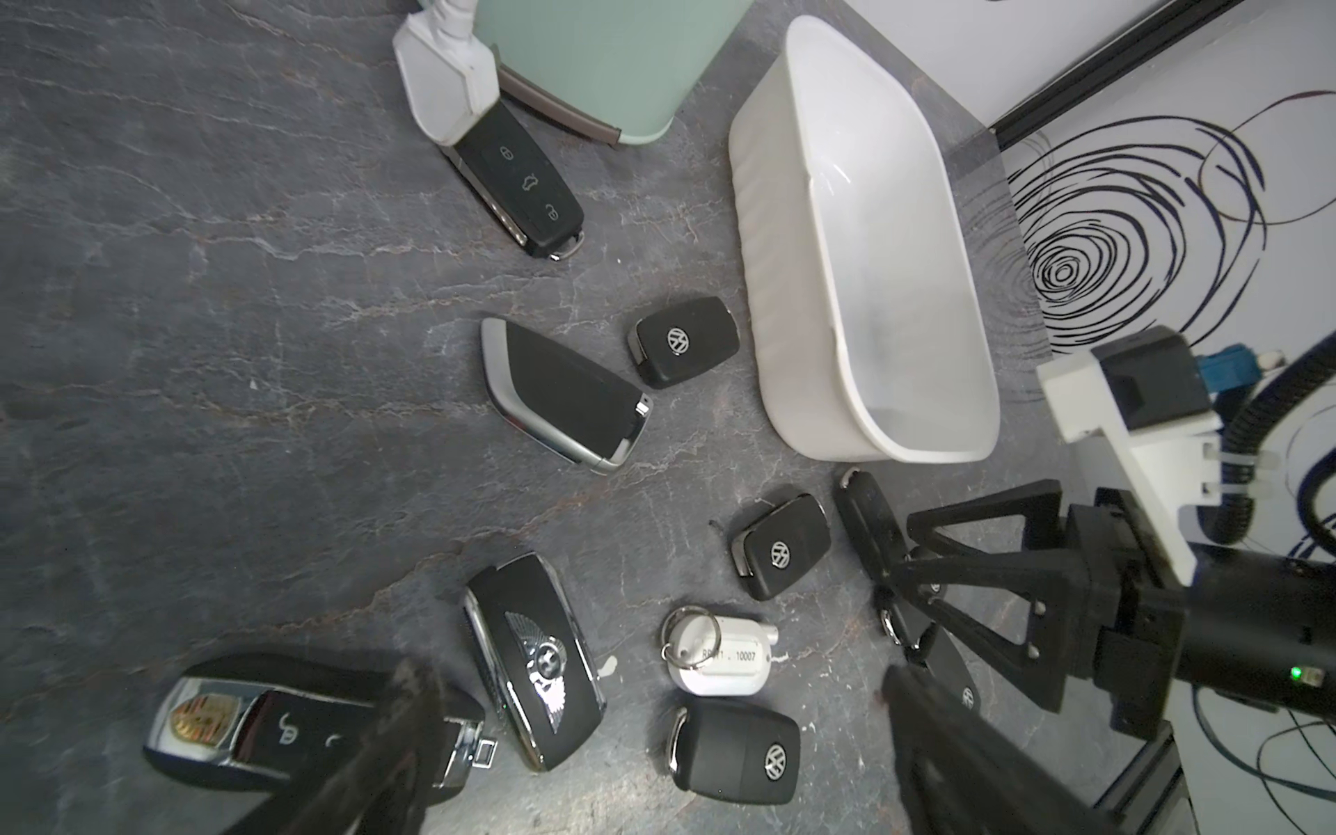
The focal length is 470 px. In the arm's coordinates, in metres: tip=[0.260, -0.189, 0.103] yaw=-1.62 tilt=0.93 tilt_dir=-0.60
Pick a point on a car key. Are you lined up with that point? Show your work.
Car key: at (498, 158)
Going straight down, the gripper lands at: (530, 639)
Gap right in the picture ≈ -0.027 m
Gap up in the picture ≈ 0.174 m
Picture right, in the arm's axes = (cos(yaw), sin(yaw)) = (cos(-1.62), sin(-1.62)) = (-0.049, -0.999)
Picture up, in the arm's axes = (-sin(yaw), cos(yaw)) = (0.999, -0.049)
Move = gap right · picture right + gap up · picture up = -0.027 · (-0.049, -0.999) + 0.174 · (0.999, -0.049) = (0.175, 0.018) m
Target = tip + move = (0.260, -0.189) + (0.175, 0.018) = (0.435, -0.171) m
Length of the move = √(0.175² + 0.018²) = 0.176 m
Lined up (within 0.02 m)? 0.176 ≥ 0.02, so no
